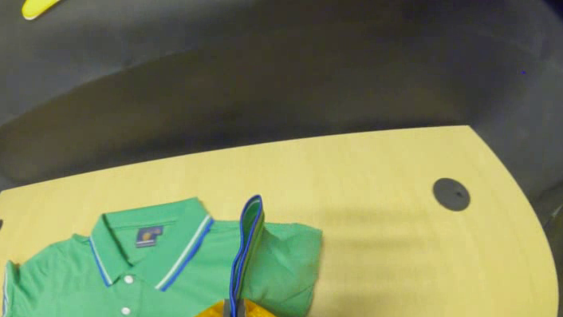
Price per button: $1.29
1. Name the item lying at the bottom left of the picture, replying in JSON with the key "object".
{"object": "polo shirt"}
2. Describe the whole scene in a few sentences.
A green polo shirt with blue and white stripes on its collar lies on a pale wood-look table. The table has a round dark disc near its right side, and a dark surface fills the background. Something yellow pokes in at the top left, and a thin folded piece with blue and green edges stands up over the shirt, with yellow-orange shapes at the bottom edge.
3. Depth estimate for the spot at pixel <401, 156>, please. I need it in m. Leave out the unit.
0.336
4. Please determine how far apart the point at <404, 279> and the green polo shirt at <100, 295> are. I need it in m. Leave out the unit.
0.313
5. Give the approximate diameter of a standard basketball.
About 24 cm
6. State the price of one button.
$1.29
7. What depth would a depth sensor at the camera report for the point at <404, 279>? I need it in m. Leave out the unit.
0.200
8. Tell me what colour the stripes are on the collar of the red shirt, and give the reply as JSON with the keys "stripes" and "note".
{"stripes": "blue and white", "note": "The shirt is green, not red."}
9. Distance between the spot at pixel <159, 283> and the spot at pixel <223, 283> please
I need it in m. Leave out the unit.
0.068
